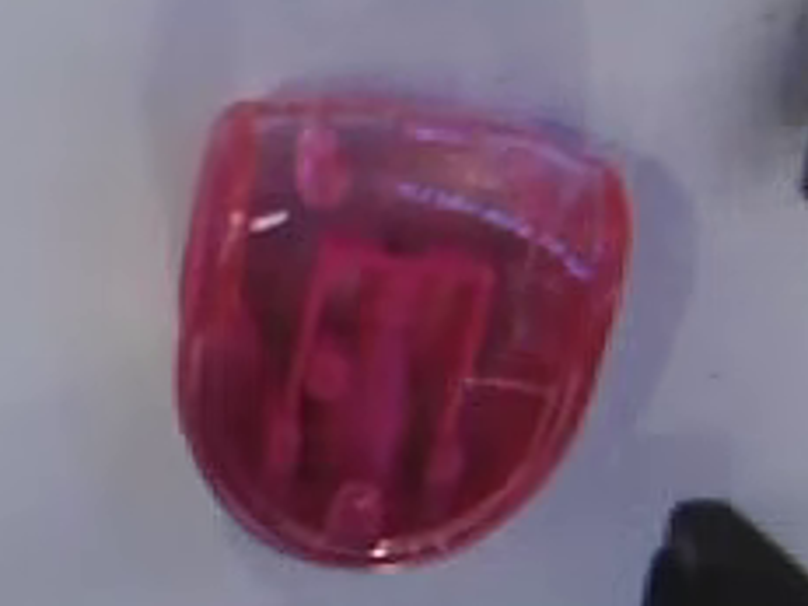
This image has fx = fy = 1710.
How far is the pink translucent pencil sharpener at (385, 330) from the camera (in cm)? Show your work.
Real span ~ 3.7 cm
Edges: (179, 300), (605, 364)
Span in pixels = sqrt((605 - 179)**2 + (364 - 300)**2) = 431 px
Distance from the camera = focal length * real span / span in pixels = 1710 * 3.7 / 431 = 14.7 cm
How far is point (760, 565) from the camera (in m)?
0.107
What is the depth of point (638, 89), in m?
0.156
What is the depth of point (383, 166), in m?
0.143
